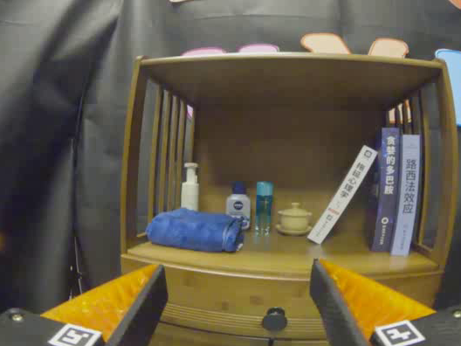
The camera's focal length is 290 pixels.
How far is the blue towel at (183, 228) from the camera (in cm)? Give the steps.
Real size ~ 17.7 cm
Edge pixels: (149, 223), (242, 237)
Size in pixels = sqrt((242 - 149)**2 + (237 - 223)**2) = 94 px
Depth = focal length * real size / size in pixels = 290 * 17.7 / 94 = 54.6 cm
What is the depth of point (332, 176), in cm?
75.9
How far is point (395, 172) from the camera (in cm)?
49.6
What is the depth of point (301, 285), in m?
0.395
